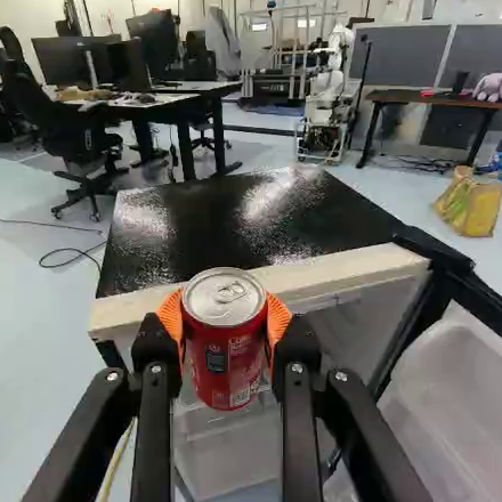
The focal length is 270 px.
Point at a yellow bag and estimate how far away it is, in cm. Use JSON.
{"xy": [471, 202], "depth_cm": 173.0}
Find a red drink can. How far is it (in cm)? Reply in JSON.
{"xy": [225, 357], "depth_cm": 15.6}
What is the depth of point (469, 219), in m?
1.759
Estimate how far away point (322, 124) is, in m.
2.680
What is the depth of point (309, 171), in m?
0.615
